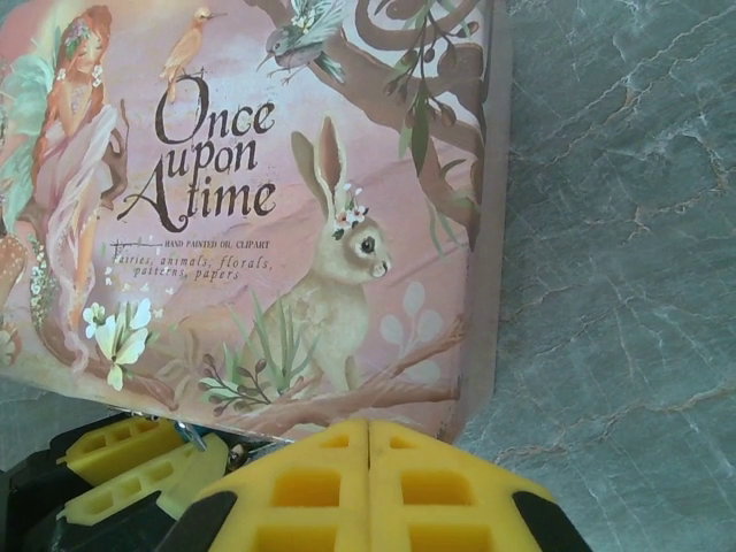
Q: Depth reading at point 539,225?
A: 19.2 cm.
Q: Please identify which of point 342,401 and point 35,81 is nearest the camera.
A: Point 342,401.
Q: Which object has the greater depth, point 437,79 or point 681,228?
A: Point 681,228.
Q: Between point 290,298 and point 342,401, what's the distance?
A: 3.4 cm.
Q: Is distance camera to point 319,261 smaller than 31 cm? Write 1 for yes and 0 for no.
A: 1
